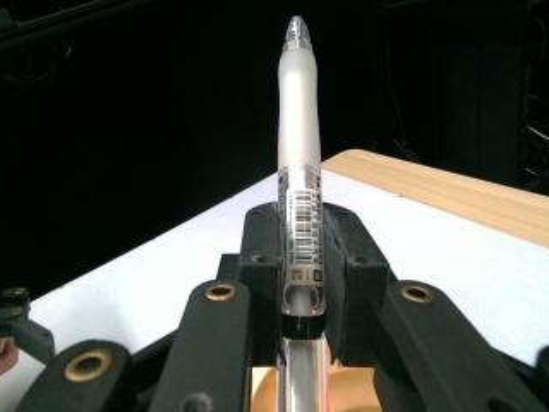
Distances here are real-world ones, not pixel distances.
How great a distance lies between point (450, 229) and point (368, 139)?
3.718 ft

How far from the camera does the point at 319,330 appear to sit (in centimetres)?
8.7

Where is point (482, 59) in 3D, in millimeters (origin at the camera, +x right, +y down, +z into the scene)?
(637, -450, 1160)

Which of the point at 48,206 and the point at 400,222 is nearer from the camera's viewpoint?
the point at 400,222

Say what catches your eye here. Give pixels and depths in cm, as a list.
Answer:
- pen (299, 146): 11.2 cm

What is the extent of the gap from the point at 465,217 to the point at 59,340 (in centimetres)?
43.8

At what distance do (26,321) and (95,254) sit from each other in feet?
2.615

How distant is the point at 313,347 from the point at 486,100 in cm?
135.6

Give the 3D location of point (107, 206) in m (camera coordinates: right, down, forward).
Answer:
(-0.445, 0.002, 0.974)

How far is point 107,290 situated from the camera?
0.426 metres

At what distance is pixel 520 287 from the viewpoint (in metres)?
0.273

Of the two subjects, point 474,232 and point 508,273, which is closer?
point 508,273

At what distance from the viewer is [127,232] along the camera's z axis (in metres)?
1.016

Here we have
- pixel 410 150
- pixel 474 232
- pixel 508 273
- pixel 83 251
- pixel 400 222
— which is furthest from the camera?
pixel 410 150

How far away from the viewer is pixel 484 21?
43.72 inches

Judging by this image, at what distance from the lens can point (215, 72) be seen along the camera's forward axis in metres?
1.031

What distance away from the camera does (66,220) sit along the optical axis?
3.057 feet

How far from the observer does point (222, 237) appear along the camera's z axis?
17.96 inches
